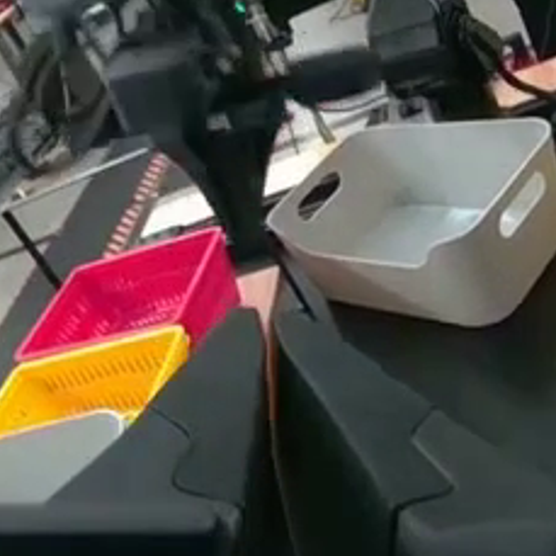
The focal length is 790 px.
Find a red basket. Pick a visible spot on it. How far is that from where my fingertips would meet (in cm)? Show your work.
Where the fingertips would meet: pixel (266, 342), depth ≈ 11.0 cm
Red basket: pixel (156, 285), depth ≈ 64.3 cm
Forward = object depth - fingertip depth = 64.3 - 11.0 = 53.3 cm
Right of the fingertips ≈ -4.1 cm
Down from the fingertips ≈ 4.7 cm
Total distance = √(forward² + right² + down²) = √(53.3² + (-4.1)² + 4.7²) = 53.7 cm
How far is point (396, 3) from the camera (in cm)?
63.1
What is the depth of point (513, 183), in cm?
51.1
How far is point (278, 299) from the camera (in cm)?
62.7
